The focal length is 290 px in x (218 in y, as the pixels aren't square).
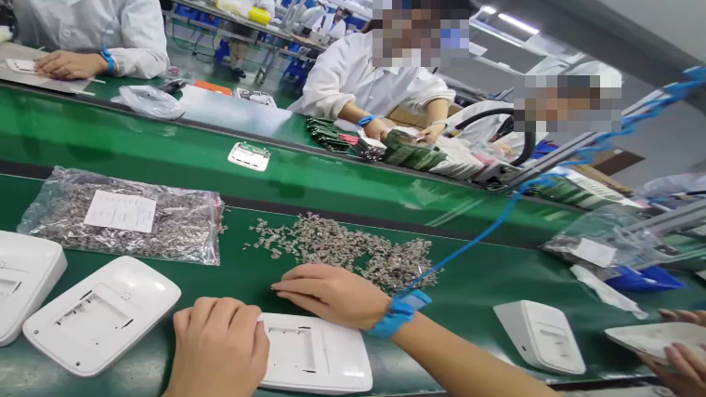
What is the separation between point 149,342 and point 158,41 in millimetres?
1067

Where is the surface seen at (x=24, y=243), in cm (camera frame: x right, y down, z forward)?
(-30.3, 5.2, 18.3)

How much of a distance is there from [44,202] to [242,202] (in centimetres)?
32.1

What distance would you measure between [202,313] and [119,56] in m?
0.90

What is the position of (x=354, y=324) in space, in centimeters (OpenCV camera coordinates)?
(0.3, 17.9, 32.7)

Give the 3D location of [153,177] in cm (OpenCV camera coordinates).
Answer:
(-82.4, -14.0, 107.7)

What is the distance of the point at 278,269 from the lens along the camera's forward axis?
0.42 meters

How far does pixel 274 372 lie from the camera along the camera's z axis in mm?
277

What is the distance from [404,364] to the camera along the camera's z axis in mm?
398

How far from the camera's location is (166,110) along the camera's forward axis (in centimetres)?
59.1

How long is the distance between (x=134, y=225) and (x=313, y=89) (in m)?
0.96

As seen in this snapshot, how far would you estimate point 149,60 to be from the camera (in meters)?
0.75

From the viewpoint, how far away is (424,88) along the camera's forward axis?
133.9 centimetres

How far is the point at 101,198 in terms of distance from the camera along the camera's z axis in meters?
0.29

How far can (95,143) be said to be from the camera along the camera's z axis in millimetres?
915

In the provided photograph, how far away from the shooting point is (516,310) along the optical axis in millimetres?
630
